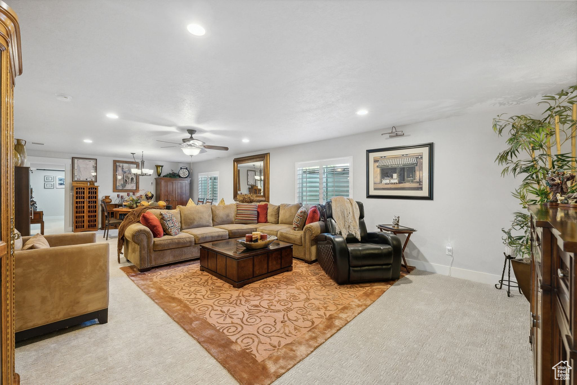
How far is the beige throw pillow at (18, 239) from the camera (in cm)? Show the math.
Endpoints: (16, 229), (16, 250)
True size: about 17.8 cm
Size in pixels = 250 - 229 = 21 px
Focal length: about 240 px
Depth = focal length * true size / size in pixels = 240 * 17.8 / 21 = 203.4 cm
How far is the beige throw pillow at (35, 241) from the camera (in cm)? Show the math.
Endpoints: (21, 248), (49, 245)
True size: about 25.1 cm
Size in pixels = sqrt((49 - 21)^2 + (248 - 245)^2) = 28 px
Depth = focal length * true size / size in pixels = 240 * 25.1 / 28 = 215.1 cm
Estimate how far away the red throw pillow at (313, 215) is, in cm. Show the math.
Endpoints: (312, 206), (312, 223)
True size: about 31.9 cm
Size in pixels = 223 - 206 = 17 px
Depth = focal length * true size / size in pixels = 240 * 31.9 / 17 = 450.4 cm
